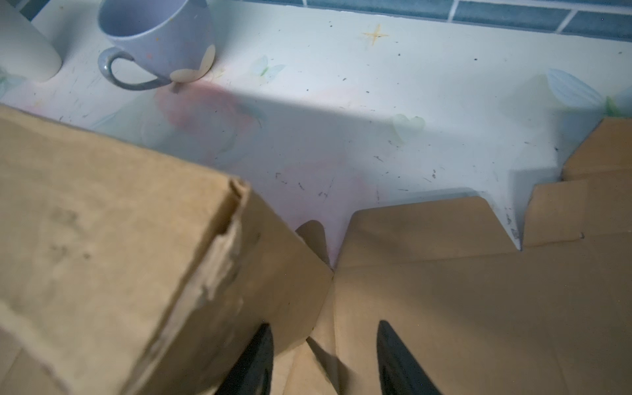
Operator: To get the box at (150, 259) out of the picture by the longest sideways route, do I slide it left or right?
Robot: right
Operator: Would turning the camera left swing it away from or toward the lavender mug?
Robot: toward
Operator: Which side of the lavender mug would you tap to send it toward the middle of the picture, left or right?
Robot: left
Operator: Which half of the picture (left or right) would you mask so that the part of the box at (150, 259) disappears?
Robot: left
